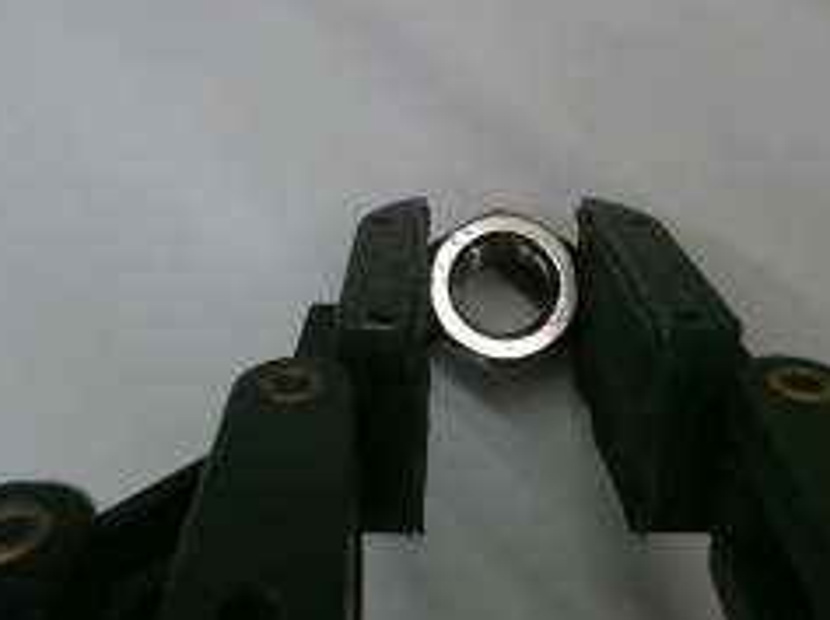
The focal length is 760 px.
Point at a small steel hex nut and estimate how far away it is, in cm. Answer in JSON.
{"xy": [499, 243], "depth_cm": 9.6}
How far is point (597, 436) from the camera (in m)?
0.10
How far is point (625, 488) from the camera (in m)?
0.08
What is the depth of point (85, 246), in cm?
11.6
